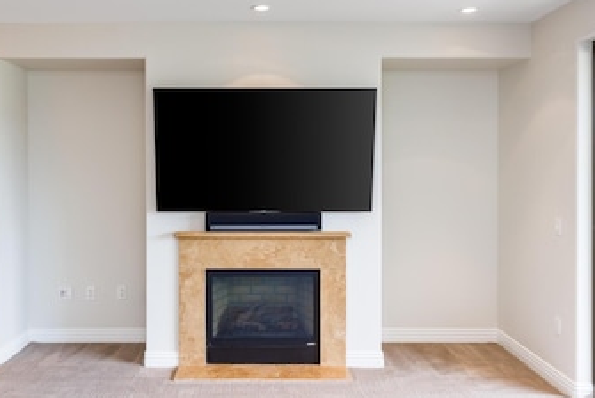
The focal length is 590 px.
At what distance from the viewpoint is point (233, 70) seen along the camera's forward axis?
4.31 m

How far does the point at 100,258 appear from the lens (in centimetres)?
490

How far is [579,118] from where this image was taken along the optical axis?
3.83 meters

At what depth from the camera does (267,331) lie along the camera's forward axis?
4484 millimetres

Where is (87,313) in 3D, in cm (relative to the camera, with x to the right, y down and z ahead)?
(-179, 97, 494)

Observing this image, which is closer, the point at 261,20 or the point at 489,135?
the point at 261,20

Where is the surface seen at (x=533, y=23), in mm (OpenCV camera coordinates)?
(1740, -1302, 4421)

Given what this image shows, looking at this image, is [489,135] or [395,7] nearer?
[395,7]

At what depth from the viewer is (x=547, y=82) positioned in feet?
13.8

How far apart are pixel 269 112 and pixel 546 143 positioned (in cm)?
196

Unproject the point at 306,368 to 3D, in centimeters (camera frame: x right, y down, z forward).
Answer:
(5, 123, 435)

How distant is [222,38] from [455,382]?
2959 mm

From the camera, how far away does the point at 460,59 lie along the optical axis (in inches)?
178

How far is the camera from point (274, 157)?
170 inches

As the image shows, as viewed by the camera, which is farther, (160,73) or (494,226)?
(494,226)

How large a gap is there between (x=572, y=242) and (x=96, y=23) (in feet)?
11.9

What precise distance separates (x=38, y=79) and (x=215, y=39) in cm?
166

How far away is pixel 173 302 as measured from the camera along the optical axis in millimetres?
4410

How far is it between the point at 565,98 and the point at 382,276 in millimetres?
2001

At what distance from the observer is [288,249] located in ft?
14.4

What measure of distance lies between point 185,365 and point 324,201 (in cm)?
158
